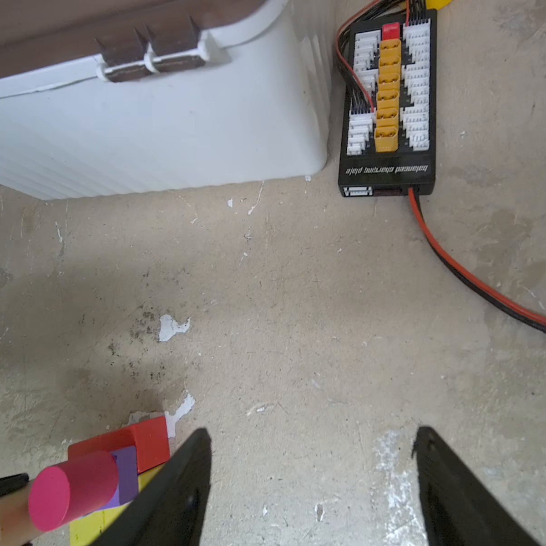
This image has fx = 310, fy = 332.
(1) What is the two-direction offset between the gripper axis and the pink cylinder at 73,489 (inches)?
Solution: To line the gripper up with the pink cylinder at 73,489 in its own frame, it should move 5.0 inches to the left and 3.4 inches down.
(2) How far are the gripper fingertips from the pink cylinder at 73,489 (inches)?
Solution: Straight-line range from the fingertips to the pink cylinder at 73,489: 6.2 inches.
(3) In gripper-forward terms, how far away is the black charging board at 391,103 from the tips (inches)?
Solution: Looking down the gripper's axis, the fingertips are behind the black charging board at 391,103 by 7.3 inches.
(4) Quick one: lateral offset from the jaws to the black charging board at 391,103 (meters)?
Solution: The TCP must translate sideways to align with the black charging board at 391,103, by 0.061 meters to the right.
